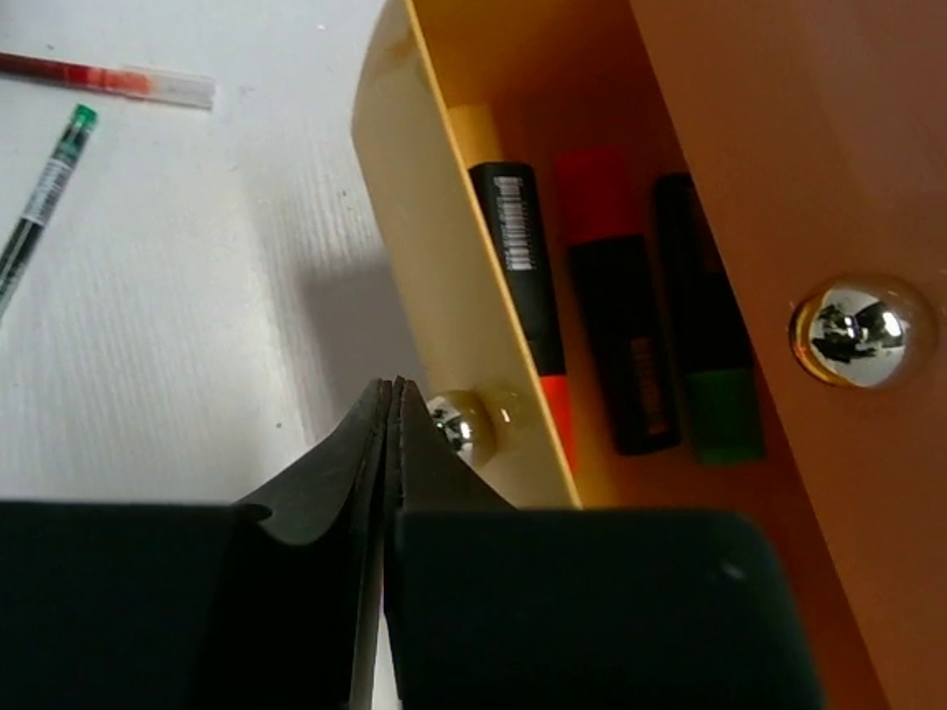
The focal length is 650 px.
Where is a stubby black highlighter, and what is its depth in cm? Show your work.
Pixel: (597, 198)
Edge pixels: (588, 149), (645, 453)
Size in the image = sqrt((645 - 588)^2 + (453 - 149)^2) = 309 px
Physical size: about 10.4 cm
Distance from the camera = focal length * physical size / size in the image = 650 * 10.4 / 309 = 21.9 cm
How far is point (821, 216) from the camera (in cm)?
12.6
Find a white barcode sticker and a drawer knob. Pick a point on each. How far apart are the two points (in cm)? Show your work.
White barcode sticker: pixel (509, 186), depth: about 21.4 cm
Drawer knob: pixel (865, 330), depth: about 11.4 cm
Difference across the image: about 6.9 cm
Depth difference = 21.4 - 11.4 = 10.0 cm
Straight-line distance = sqrt(difference across the image^2 + depth difference^2) = sqrt(6.9^2 + 10.0^2) = 12.1 cm
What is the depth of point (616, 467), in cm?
21.9
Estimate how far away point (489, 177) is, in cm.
21.3
